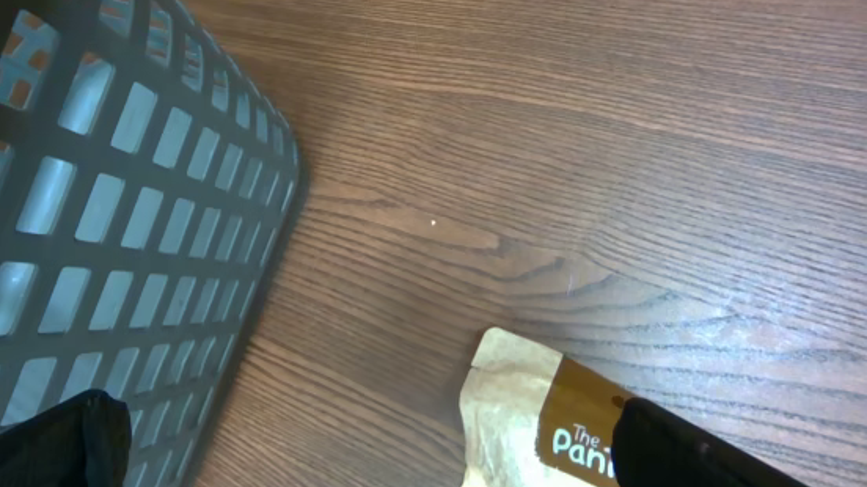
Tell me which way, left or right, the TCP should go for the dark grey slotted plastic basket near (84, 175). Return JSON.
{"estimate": "left"}

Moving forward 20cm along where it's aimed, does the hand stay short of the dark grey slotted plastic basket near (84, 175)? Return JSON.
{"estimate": false}

